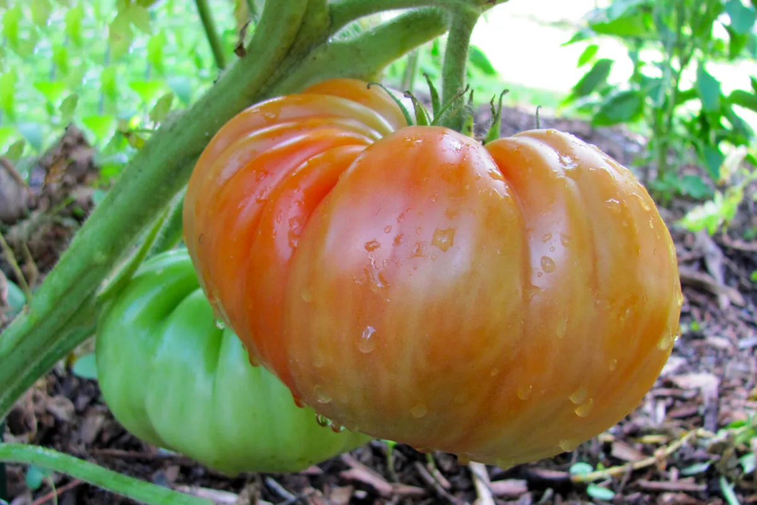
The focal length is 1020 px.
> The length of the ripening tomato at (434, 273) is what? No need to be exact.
110 mm.
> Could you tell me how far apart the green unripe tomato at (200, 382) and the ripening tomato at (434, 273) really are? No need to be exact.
104 mm.
